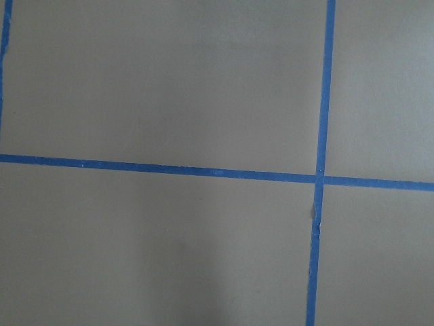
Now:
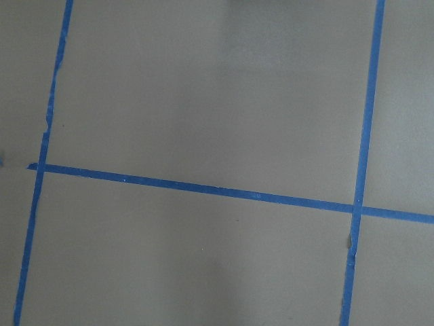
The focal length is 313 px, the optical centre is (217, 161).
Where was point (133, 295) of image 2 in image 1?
[100, 281]
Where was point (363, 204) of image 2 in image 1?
[325, 174]
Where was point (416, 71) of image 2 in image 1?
[372, 36]
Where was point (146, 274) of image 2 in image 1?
[112, 259]
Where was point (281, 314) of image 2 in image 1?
[249, 288]
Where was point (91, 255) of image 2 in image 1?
[54, 244]
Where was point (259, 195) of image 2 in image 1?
[221, 172]
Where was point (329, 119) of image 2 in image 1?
[287, 90]
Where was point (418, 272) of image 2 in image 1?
[381, 237]
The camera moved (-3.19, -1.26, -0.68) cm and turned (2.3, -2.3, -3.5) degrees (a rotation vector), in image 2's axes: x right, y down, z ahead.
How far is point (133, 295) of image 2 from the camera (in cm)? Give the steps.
In image 1: (100, 281)
Lens distortion: small
Without the rotation = (100, 281) rotated by (-2.3, 2.3, 3.5) degrees = (105, 287)
Parallax in x = 105 - 133 = -28 px
Pixels from centre = 105 - 217 = -112 px
Depth = (focal length * move right - pixels from centre * move ahead) / parallax = (313 * (-3.19) - (-112) * (-0.68)) / (-28) = (-998.47 - 76.16) / (-28) = -1074.63 / (-28) = 38.4 cm
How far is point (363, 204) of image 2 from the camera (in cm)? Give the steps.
In image 1: (325, 174)
Lens distortion: small
Without the rotation = (325, 174) rotated by (-2.3, 2.3, 3.5) degrees = (338, 194)
Parallax in x = 338 - 363 = -25 px
Pixels from centre = 338 - 217 = 121 px
Depth = (focal length * move right - pixels from centre * move ahead) / parallax = (313 * (-3.19) - 121 * (-0.68)) / (-25) = (-998.47 - (-82.28)) / (-25) = -916.19 / (-25) = 36.6 cm
